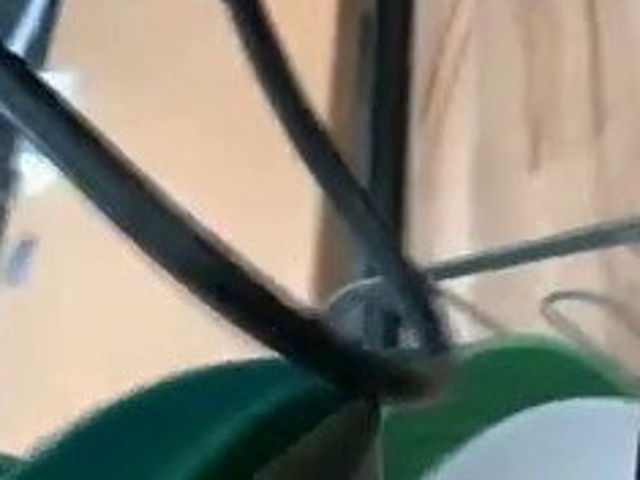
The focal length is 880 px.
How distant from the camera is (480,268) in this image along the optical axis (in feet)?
1.551

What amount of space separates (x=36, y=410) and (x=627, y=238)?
72.6 centimetres

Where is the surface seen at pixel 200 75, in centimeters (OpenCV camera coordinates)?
(-11.6, -16.3, 91.1)

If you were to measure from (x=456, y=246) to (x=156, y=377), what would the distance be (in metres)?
0.353

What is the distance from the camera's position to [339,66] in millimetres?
702

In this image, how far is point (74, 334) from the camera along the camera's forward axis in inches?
37.06

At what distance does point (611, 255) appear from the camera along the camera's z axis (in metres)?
0.407

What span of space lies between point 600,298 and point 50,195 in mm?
915

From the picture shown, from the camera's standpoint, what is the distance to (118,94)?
3.598 ft

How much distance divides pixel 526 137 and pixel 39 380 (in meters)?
0.676

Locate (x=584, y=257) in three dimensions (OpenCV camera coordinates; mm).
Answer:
(129, 9, 419)

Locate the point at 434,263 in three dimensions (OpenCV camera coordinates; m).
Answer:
(0.067, 0.014, 0.507)

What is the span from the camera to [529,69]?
0.502 m

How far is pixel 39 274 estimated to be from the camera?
3.608ft

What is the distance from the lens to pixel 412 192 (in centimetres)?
54.9

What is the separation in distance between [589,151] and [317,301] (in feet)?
0.761

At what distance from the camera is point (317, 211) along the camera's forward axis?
2.115 feet
